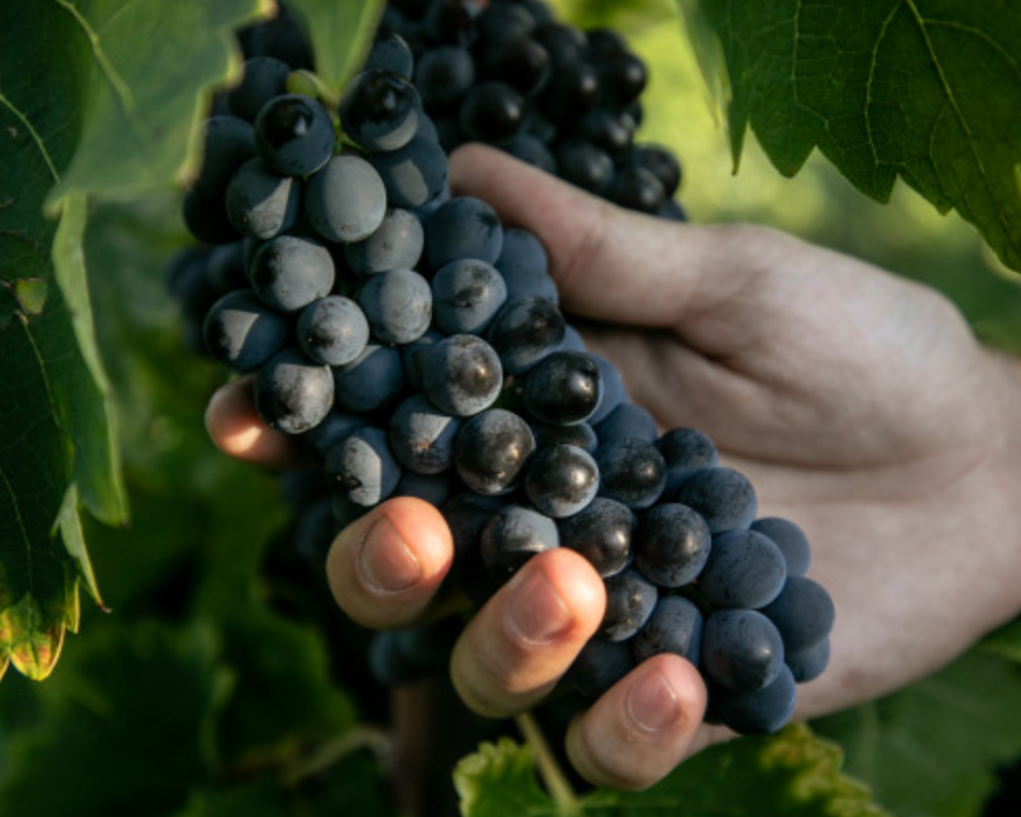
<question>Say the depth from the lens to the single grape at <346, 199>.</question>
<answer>approximately 29.3 cm</answer>
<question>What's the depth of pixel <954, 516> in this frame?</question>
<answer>approximately 42.6 cm</answer>
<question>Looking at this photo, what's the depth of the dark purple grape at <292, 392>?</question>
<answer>approximately 30.2 cm</answer>
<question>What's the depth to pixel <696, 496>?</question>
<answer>approximately 31.2 cm</answer>
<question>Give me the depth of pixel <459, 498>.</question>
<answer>approximately 31.2 cm</answer>
